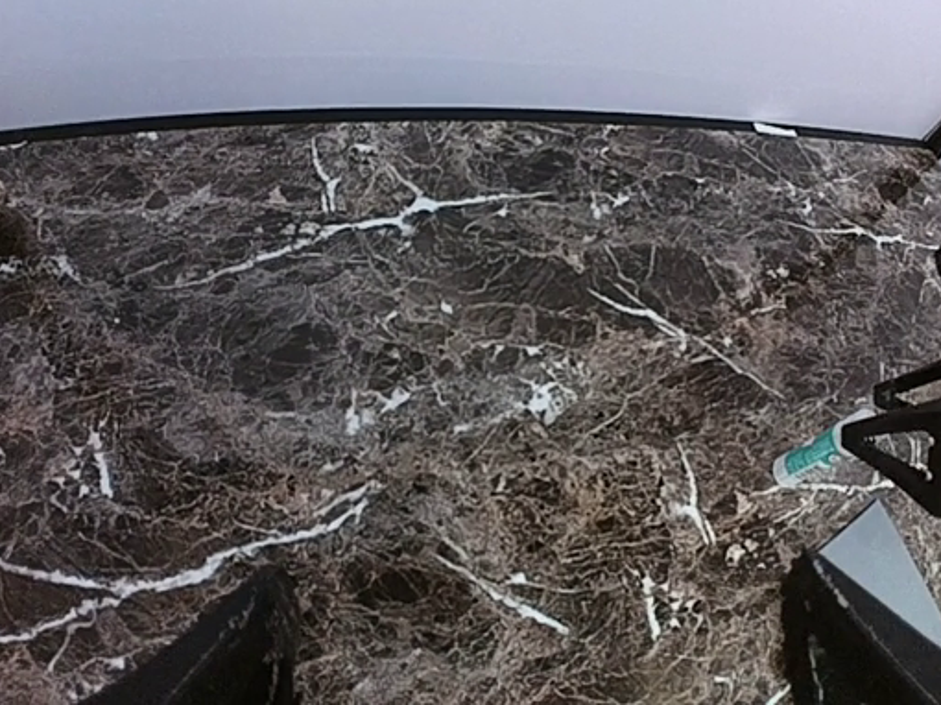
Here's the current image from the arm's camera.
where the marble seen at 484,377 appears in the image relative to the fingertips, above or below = above
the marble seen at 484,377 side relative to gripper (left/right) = left
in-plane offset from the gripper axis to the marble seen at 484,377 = 1.2 in left, 5.2 in down
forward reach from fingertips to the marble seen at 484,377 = 10.2 in
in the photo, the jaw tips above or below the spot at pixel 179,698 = above
